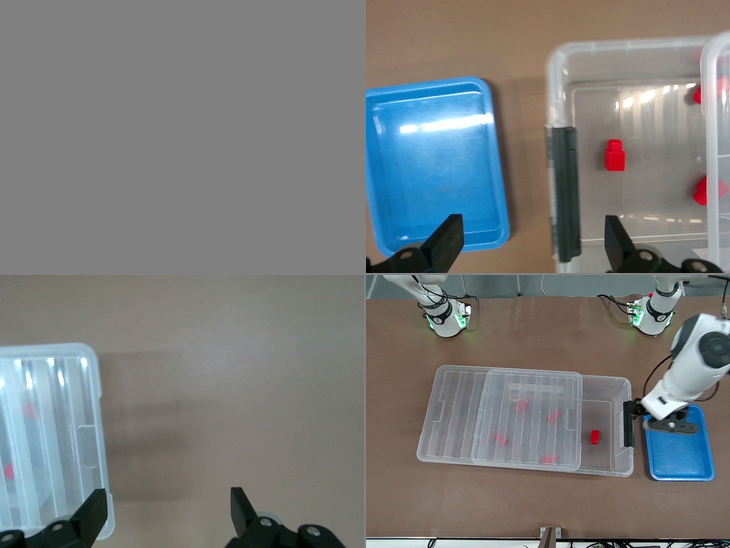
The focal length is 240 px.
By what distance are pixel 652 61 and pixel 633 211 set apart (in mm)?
295

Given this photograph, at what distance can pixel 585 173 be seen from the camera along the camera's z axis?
1.572 ft

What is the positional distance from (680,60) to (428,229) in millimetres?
552

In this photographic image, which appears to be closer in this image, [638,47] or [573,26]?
[638,47]

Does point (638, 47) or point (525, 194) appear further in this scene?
point (525, 194)

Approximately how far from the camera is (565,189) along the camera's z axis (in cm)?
30.3

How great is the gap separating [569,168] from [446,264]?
0.645 feet

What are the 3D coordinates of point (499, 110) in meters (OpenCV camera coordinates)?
(-0.094, -0.051, 0.469)

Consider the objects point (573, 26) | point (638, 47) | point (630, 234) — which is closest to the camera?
point (638, 47)

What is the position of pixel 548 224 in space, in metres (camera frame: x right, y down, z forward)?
(0.001, 0.180, 0.488)

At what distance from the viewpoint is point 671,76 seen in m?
0.46

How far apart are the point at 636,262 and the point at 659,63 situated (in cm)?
33.4

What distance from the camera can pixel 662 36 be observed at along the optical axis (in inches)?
17.86

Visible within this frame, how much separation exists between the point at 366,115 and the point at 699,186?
659mm

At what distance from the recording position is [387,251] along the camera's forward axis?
468 millimetres

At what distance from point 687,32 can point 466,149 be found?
0.48 meters

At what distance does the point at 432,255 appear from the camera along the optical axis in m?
0.11

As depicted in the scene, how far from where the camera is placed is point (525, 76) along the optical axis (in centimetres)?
46.3

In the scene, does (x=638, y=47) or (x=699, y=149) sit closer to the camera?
(x=638, y=47)

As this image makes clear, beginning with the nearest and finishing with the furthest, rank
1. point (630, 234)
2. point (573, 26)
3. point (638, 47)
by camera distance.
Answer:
point (638, 47) < point (573, 26) < point (630, 234)

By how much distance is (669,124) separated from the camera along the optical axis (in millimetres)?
469

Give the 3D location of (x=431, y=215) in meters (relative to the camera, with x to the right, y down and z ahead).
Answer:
(-0.238, 0.161, 0.488)

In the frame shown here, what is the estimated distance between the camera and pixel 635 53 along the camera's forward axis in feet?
1.01
